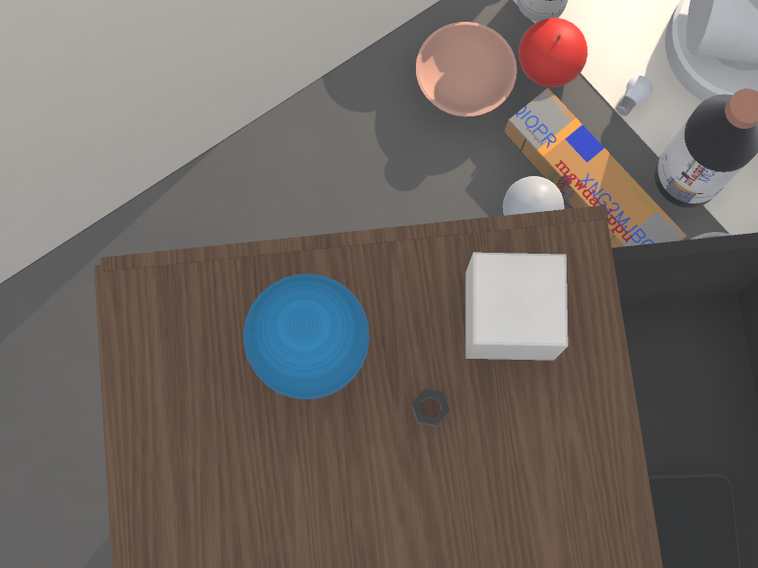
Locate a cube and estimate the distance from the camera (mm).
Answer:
(515, 306), 534 mm

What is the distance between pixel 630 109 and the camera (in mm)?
1131

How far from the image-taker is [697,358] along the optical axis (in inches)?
29.20

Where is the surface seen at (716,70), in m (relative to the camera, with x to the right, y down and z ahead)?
(0.322, -0.204, 1.120)

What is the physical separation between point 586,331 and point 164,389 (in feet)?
0.68

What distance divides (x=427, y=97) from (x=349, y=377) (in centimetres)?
62.6

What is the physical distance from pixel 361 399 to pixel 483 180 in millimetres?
596

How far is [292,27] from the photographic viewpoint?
69.94 inches

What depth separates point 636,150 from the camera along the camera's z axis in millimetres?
1140

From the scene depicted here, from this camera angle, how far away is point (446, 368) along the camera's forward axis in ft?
1.87

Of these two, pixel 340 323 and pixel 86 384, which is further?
pixel 86 384

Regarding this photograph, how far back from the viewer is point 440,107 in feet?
3.65

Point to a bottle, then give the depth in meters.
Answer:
(709,149), 0.997 meters

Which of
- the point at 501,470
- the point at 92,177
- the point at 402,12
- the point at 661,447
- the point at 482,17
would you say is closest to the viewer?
the point at 501,470

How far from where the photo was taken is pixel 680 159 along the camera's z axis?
1048 mm

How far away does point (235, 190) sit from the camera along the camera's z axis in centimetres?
112.5

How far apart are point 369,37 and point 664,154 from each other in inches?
39.11

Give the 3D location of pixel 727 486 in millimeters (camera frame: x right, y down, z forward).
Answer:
(212, 123, 716)

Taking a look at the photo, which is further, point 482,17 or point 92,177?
point 92,177
